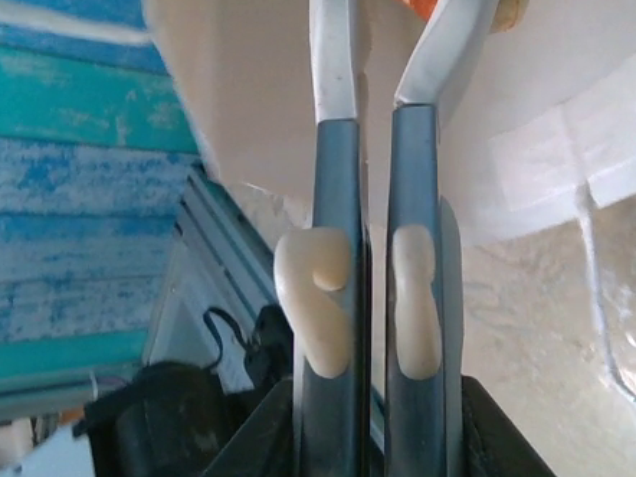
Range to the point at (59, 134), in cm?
53.3 centimeters

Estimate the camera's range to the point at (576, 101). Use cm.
24.9 centimeters

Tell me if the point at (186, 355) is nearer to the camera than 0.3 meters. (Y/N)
N

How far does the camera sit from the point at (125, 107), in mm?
548 millimeters

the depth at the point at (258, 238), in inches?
19.8 inches

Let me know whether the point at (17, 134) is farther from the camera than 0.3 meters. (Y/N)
Y

